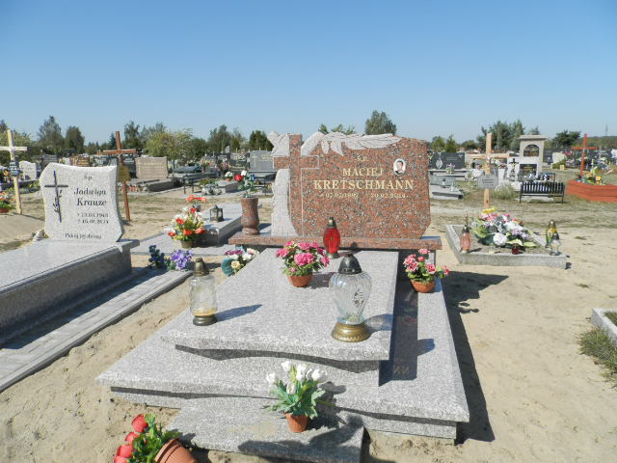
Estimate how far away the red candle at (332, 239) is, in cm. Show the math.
Opposite edges: (331, 216), (331, 258)
Real size ≈ 33.3 cm
Apparent size = 258 - 216 = 42 px
Focal length ≈ 450 px
Depth = focal length × real size / apparent size = 450 × 33.3 / 42 = 356.8 cm
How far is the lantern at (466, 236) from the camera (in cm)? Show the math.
Opposite edges: (466, 223), (466, 253)
Real size ≈ 29.3 cm
Apparent size = 253 - 223 = 30 px
Depth = focal length × real size / apparent size = 450 × 29.3 / 30 = 439.5 cm
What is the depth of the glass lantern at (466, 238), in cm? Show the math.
Opposite edges: (466, 223), (466, 253)
Real size ≈ 29.3 cm
Apparent size = 253 - 223 = 30 px
Depth = focal length × real size / apparent size = 450 × 29.3 / 30 = 439.5 cm
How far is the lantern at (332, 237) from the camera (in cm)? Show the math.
Opposite edges: (331, 216), (331, 258)
Real size ≈ 33.2 cm
Apparent size = 258 - 216 = 42 px
Depth = focal length × real size / apparent size = 450 × 33.2 / 42 = 355.7 cm
